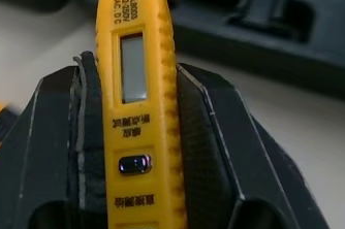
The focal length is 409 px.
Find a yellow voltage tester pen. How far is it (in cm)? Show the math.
Position in the image: (134, 108)
Endpoints: (101, 79), (176, 74)
Size in pixels = sqrt((176 - 101)^2 + (79 - 74)^2) = 75 px
Real size: about 1.5 cm
Distance from the camera = focal length * real size / size in pixels = 409 * 1.5 / 75 = 8.2 cm
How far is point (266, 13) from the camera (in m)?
0.16
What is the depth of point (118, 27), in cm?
8.9
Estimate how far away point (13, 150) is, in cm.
6.3
